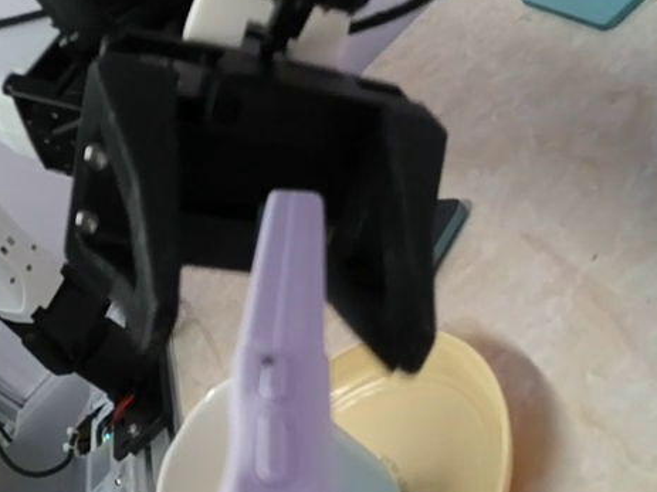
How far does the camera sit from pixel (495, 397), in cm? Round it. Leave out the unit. 34
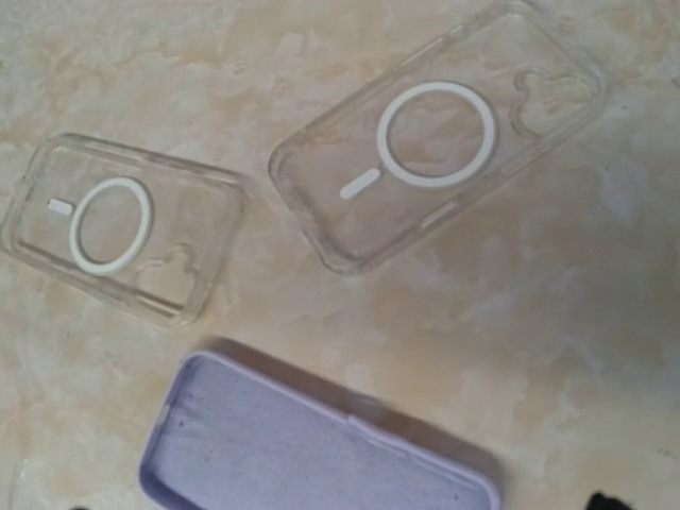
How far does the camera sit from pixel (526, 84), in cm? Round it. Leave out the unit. 24
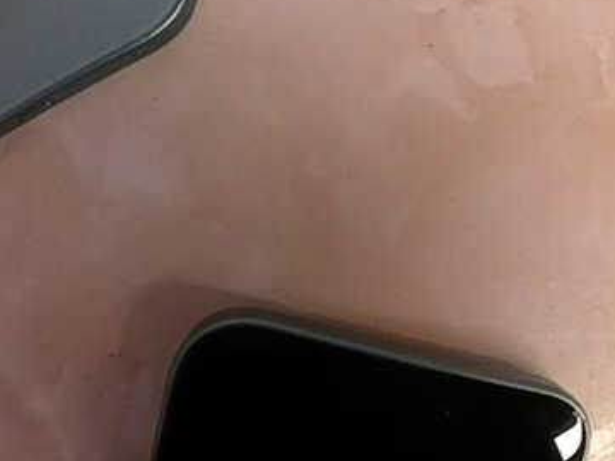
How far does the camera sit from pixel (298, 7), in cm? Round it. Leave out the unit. 9
